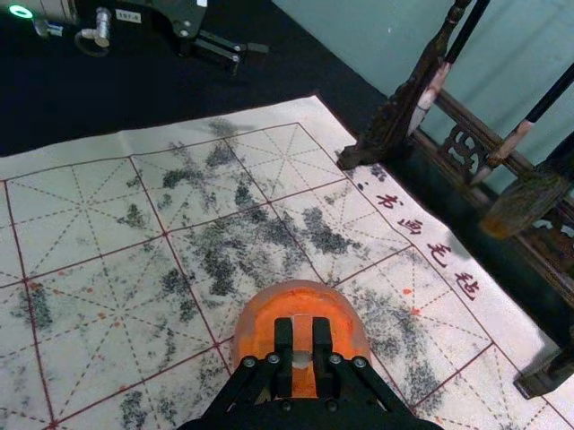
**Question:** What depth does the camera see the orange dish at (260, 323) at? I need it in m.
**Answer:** About 0.24 meters from the camera.

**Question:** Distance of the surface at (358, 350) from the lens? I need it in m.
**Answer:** 0.24 meters from the camera.

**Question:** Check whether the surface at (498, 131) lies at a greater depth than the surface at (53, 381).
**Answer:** Yes

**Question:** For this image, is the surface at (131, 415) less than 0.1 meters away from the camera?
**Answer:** No

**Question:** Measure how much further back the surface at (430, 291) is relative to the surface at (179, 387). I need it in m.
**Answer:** It's 0.08 meters deeper.

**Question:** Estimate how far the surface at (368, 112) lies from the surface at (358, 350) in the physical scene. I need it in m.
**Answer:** approx 0.33 meters

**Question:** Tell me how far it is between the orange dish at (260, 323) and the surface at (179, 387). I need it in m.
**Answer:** Somewhere around 0.06 meters.

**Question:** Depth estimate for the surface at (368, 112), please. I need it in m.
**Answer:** That's 0.47 meters.

